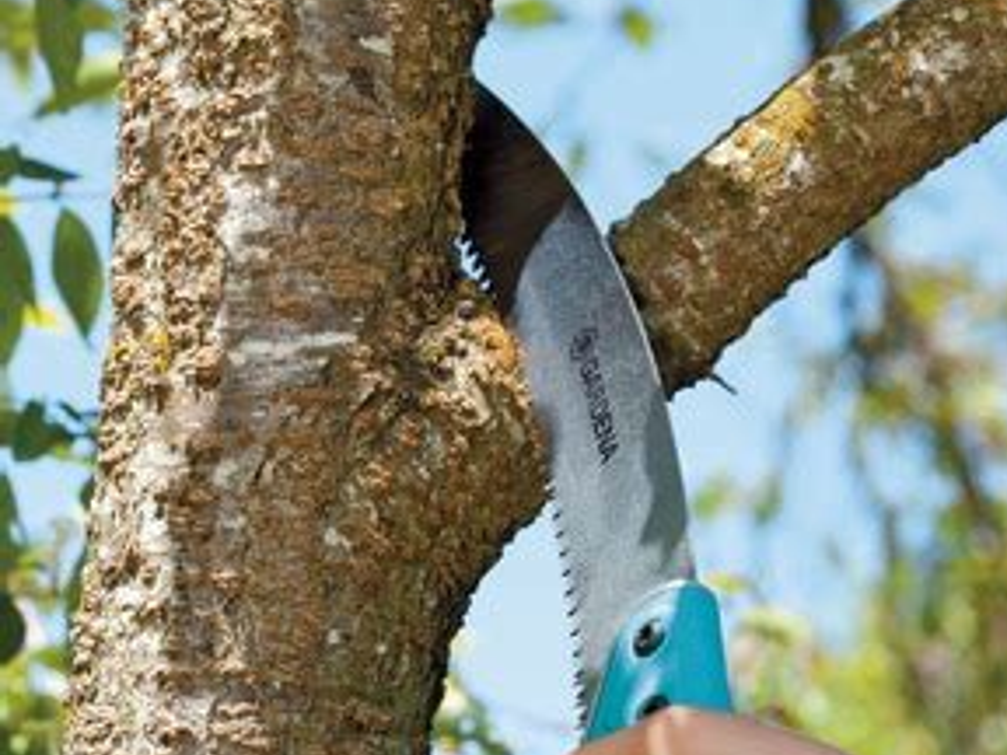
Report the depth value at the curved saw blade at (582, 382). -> ~1.20 m
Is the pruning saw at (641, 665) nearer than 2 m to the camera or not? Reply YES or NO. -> YES
